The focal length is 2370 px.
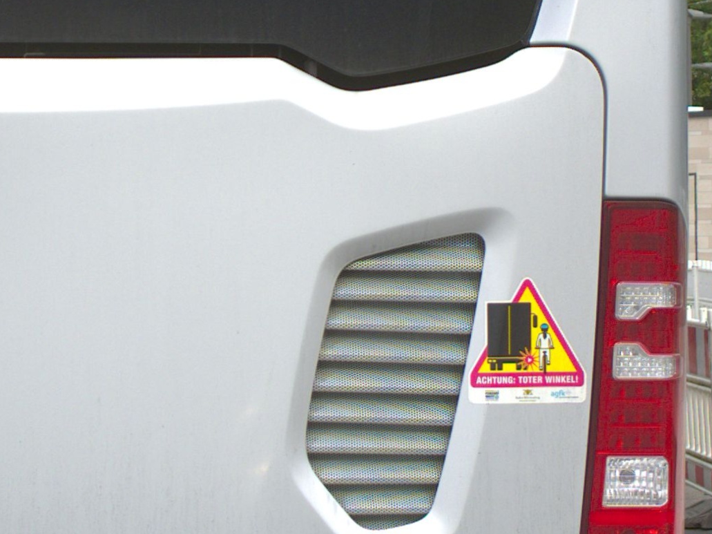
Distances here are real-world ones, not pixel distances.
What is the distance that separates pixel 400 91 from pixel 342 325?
39 cm

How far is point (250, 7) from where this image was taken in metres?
3.85

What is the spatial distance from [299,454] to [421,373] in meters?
0.29

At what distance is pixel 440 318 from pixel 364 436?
0.76 ft

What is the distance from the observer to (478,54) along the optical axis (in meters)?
3.88

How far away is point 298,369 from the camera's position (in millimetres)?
3798

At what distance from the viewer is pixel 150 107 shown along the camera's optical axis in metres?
3.78

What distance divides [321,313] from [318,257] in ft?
1.02

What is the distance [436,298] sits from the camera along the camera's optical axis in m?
3.88

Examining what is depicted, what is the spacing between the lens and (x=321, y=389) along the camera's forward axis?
150 inches

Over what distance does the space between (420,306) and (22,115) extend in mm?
720

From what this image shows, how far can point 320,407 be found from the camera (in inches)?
151

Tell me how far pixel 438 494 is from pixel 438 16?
30.7 inches

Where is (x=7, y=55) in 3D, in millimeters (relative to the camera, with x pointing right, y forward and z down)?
(-561, 3793, -338)

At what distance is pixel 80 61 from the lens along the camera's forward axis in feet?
12.4

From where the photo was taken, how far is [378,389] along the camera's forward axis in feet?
12.5

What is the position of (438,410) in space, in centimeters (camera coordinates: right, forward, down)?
(14, 393, 24)

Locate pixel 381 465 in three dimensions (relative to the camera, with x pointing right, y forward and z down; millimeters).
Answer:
(42, 3885, 323)
